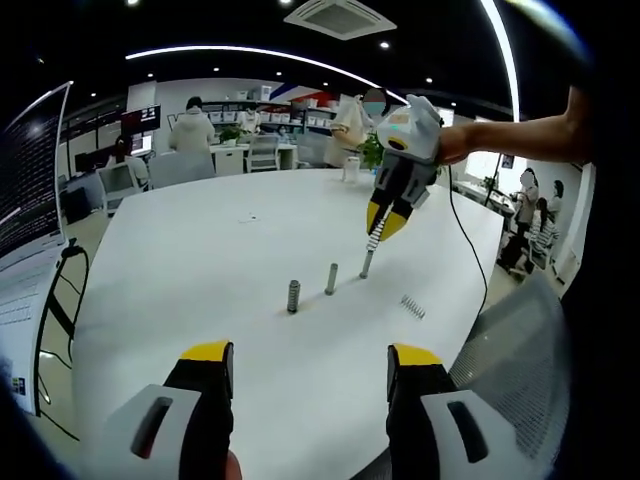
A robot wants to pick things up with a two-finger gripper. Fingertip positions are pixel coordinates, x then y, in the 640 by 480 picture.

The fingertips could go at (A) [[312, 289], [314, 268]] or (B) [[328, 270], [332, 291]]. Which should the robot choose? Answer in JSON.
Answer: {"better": "B", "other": "misses"}

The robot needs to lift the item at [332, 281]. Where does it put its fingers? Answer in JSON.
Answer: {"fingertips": [[317, 282], [344, 278]]}

